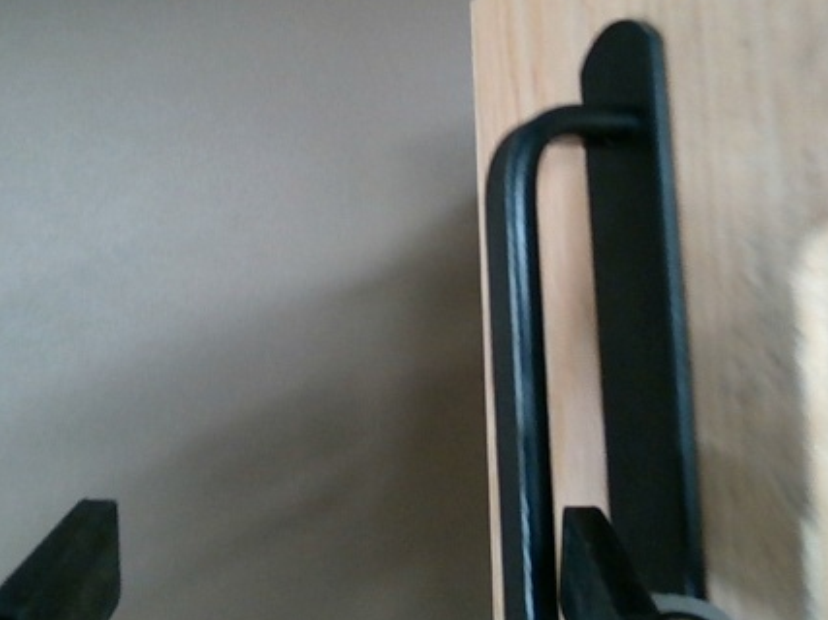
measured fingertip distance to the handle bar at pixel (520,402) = 4.9 cm
